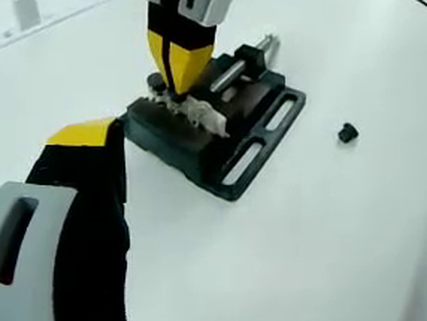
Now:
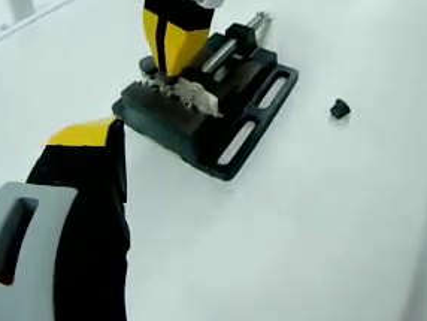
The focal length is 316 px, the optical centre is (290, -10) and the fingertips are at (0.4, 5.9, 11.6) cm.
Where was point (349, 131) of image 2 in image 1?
[357, 154]
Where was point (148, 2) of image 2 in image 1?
[151, 22]
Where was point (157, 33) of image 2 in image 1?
[163, 52]
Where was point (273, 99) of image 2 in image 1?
[281, 121]
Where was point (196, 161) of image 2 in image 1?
[201, 181]
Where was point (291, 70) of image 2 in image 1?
[299, 94]
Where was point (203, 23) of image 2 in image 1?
[205, 42]
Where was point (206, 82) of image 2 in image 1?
[214, 102]
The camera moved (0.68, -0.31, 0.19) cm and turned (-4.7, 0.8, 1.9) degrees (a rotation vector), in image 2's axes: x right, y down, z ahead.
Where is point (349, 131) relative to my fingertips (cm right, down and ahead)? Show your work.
Match in image 1: (357, 154)
Lens distortion: too large to triangulate
Depth ≈ 27.3 cm
Right of the camera ≈ 5.6 cm
Down from the camera ≈ 13.2 cm
Offset = (right, down, depth) - fingertips = (5.6, 13.2, 27.3) - (0.4, 5.9, 11.6) = (5.2, 7.3, 15.7) cm
Would closing now pinch that exact spot? no
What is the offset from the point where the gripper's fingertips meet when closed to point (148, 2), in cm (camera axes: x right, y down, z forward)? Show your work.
Match in image 1: (151, 22)
Lens distortion: too large to triangulate
Depth ≈ 22.7 cm
Right of the camera ≈ -11.0 cm
Down from the camera ≈ 0.9 cm
Offset = (right, down, depth) - fingertips = (-11.0, 0.9, 22.7) - (0.4, 5.9, 11.6) = (-11.4, -5.0, 11.1) cm
Would closing now pinch that exact spot? no
